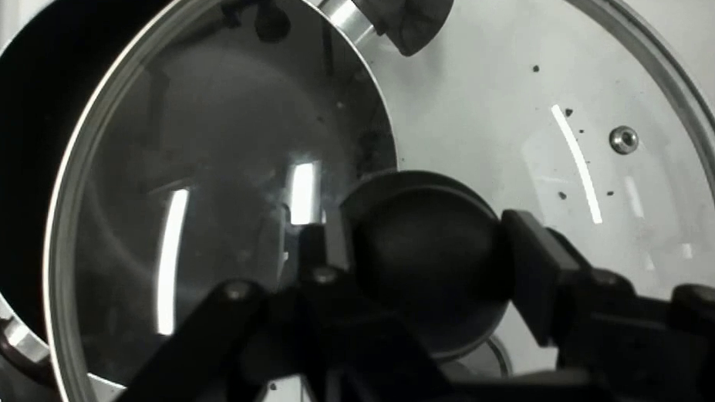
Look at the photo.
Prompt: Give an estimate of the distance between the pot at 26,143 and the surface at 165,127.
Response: 7.4 inches

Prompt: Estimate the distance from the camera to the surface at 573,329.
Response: 4.9 inches

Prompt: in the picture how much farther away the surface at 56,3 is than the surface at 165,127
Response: 3.2 inches

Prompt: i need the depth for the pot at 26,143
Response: 13.4 inches

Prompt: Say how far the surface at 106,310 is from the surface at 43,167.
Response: 8.1 inches

